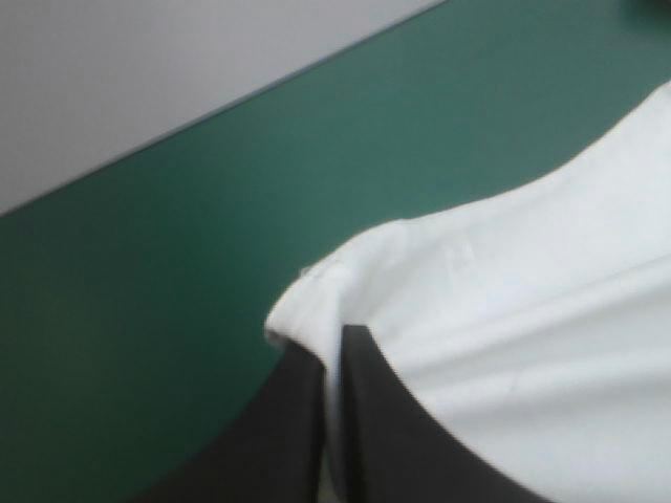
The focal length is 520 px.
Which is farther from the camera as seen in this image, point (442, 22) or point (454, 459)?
point (442, 22)

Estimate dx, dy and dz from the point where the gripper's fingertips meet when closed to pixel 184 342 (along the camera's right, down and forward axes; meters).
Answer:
(-0.091, 0.039, 0.196)

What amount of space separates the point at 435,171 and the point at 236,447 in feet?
0.94

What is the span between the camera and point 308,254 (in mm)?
327

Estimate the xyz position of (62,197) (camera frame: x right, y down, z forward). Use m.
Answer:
(-0.183, -0.019, 0.356)

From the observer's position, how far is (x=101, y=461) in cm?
30.0

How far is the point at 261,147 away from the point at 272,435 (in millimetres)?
295

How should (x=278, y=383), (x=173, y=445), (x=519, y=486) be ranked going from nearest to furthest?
1. (x=519, y=486)
2. (x=278, y=383)
3. (x=173, y=445)

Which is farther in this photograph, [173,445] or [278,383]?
[173,445]

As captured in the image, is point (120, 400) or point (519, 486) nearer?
point (519, 486)

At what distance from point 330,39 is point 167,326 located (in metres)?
0.23

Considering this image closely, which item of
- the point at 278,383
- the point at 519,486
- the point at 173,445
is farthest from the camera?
the point at 173,445

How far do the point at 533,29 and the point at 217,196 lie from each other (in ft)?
0.81

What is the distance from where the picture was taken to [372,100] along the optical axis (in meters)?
0.36

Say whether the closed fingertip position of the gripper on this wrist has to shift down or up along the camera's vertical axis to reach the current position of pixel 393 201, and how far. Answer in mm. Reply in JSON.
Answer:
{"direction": "up", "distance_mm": 47}

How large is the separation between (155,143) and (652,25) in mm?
350

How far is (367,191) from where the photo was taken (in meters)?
0.34

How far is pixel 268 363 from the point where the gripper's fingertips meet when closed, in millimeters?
197

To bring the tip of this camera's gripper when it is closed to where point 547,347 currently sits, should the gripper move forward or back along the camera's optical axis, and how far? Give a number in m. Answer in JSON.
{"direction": "forward", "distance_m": 0.106}

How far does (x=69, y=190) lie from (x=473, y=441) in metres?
0.30

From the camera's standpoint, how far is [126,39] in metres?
0.36

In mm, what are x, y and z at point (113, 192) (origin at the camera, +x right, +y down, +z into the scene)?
(-147, -23, 353)

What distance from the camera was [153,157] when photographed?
14.14 inches

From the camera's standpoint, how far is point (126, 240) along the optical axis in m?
0.34

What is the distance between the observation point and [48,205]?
35.5 cm

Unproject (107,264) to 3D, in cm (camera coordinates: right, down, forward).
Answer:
(-14.5, 2.5, 33.7)

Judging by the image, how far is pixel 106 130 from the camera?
0.37 metres
